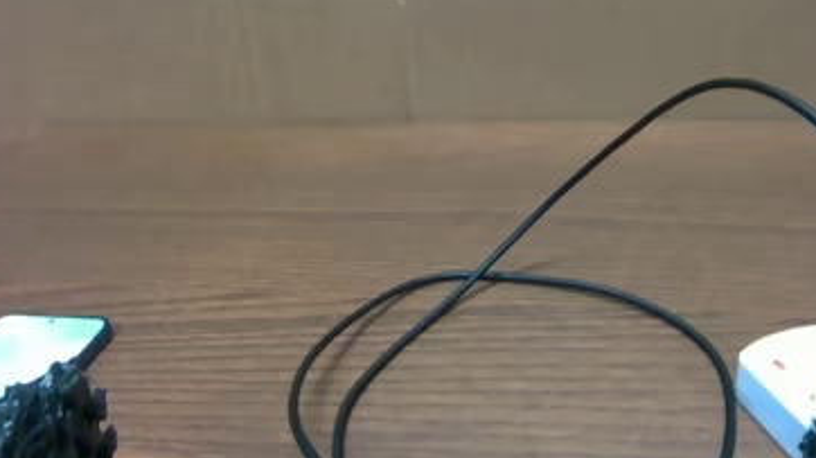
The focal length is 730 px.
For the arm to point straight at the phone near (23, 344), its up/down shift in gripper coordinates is 19.6cm down.
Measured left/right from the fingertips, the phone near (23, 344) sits 24.8cm left.
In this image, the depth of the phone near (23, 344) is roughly 40.1cm.
